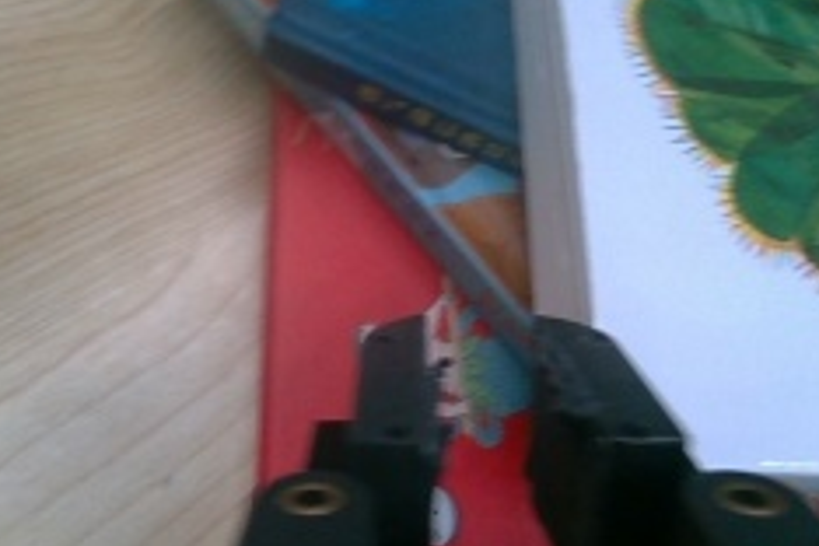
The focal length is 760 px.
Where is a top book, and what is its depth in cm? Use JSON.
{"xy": [386, 29], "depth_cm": 13.2}
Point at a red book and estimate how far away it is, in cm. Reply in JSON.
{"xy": [358, 278], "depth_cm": 13.5}
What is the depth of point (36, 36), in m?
0.144
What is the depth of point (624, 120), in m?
0.106
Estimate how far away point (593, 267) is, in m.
0.097
